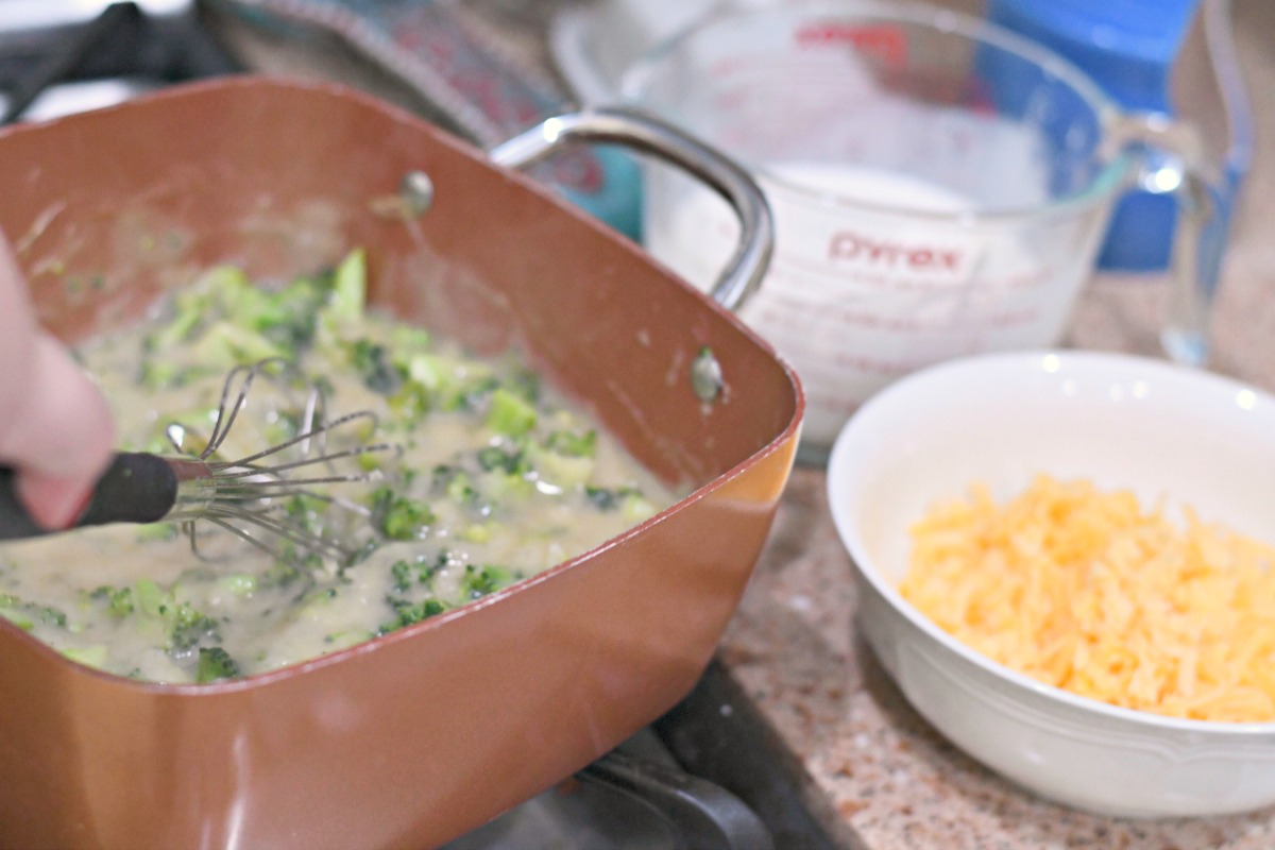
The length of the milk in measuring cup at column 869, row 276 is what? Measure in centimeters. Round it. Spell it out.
Fourteen centimetres
